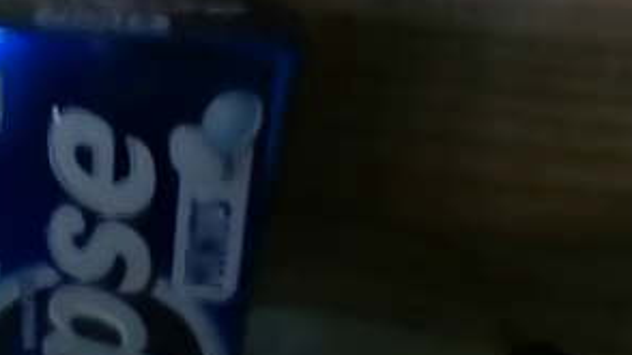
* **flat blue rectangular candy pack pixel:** (104, 229)
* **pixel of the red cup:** not visible
